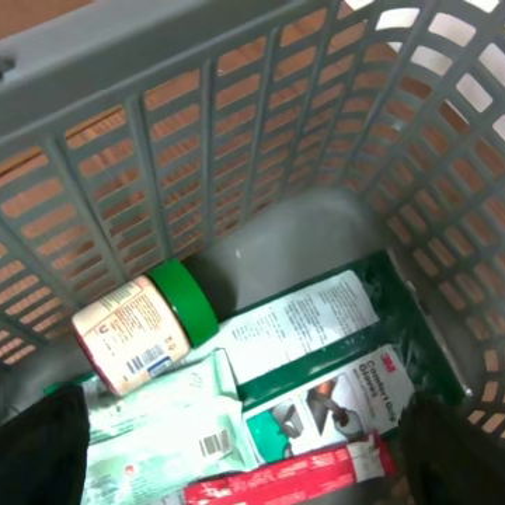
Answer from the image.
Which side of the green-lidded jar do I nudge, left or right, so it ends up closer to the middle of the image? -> left
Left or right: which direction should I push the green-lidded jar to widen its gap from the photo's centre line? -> left
